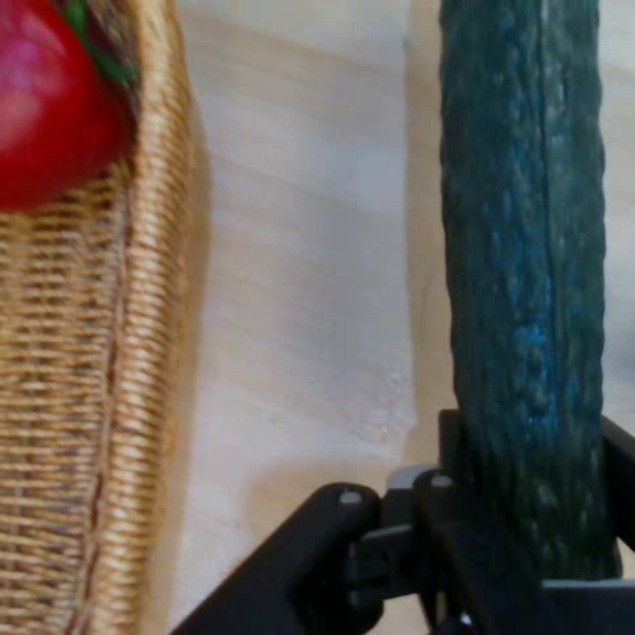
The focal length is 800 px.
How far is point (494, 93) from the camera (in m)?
0.15
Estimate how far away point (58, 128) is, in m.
0.23
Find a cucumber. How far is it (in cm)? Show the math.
Position in the image: (520, 148)
Opposite edges: (449, 292), (602, 287)
Apparent span = sqrt((602 - 449)^2 + (292 - 287)^2) = 153 px
Real span: about 2.9 cm
Depth = focal length * real span / apparent span = 800 * 2.9 / 153 = 15.2 cm
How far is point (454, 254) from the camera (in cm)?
15.9
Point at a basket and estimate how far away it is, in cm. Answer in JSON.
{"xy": [68, 290], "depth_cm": 27.4}
